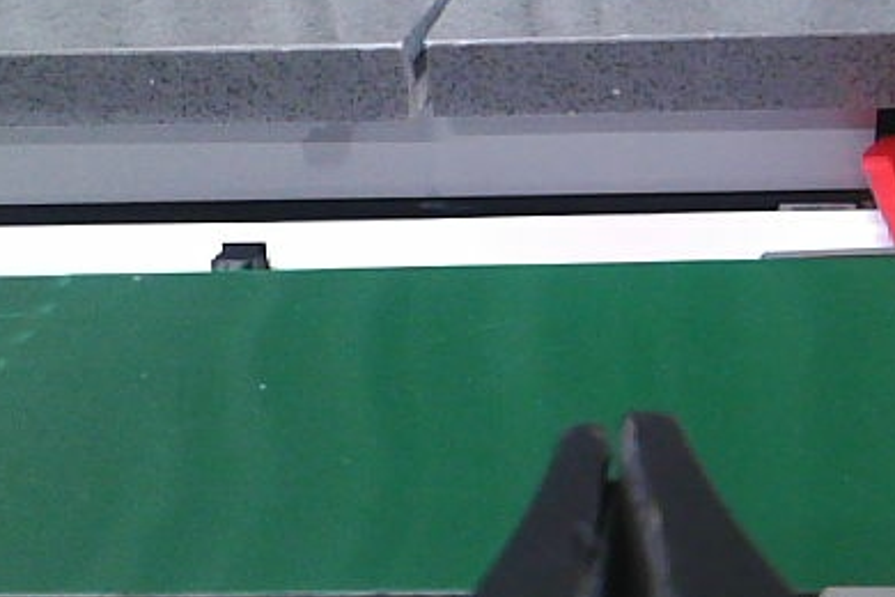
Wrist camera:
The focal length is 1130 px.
how far ahead of the gripper tips is the green conveyor belt along its axis
Answer in a sentence. Answer: The approach depth from the fingertips to the green conveyor belt is about 0.170 m.
Does the green conveyor belt appear on the right-hand side relative to the gripper? Answer: no
